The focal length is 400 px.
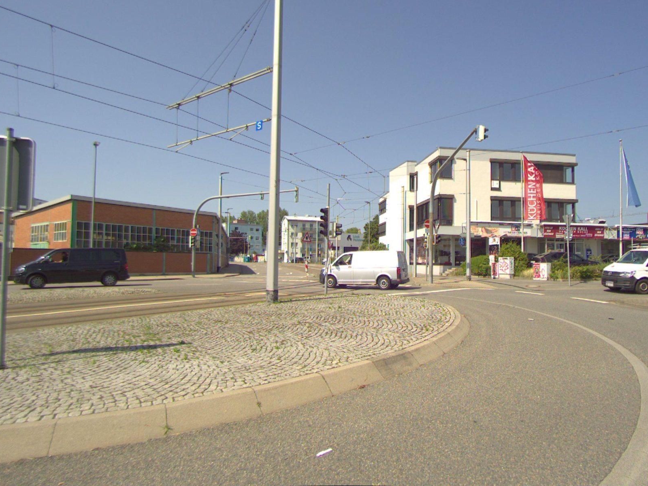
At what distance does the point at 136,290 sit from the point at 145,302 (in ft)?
12.7

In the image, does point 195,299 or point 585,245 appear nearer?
point 195,299

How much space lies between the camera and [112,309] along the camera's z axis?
40.0 ft

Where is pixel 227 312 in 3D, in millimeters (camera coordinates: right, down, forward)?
(-2342, 1612, 9863)

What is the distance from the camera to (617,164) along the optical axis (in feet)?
75.8

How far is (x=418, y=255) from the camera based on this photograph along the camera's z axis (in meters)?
42.1

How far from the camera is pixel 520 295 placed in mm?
15406

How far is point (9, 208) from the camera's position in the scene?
16.3 feet

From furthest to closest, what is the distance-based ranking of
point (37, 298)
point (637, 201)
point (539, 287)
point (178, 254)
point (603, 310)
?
1. point (178, 254)
2. point (637, 201)
3. point (539, 287)
4. point (37, 298)
5. point (603, 310)

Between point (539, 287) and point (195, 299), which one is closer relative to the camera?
point (195, 299)

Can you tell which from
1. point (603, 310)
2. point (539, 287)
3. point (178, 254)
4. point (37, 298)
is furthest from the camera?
point (178, 254)

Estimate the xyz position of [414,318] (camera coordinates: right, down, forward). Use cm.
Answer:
(180, 145, 782)

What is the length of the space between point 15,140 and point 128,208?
31.1 meters

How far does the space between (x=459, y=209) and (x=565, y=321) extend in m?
29.3

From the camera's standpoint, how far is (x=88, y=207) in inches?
1232

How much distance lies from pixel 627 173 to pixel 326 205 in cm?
1963

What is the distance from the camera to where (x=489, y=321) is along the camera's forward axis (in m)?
8.34

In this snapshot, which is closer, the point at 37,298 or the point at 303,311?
the point at 303,311

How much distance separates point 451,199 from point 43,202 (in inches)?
1357

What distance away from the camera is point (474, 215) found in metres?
36.6

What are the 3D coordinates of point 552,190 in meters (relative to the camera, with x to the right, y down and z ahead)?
(22.09, -4.89, 37.35)

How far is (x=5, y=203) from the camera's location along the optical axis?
493 cm

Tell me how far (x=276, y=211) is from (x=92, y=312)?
5.79 metres
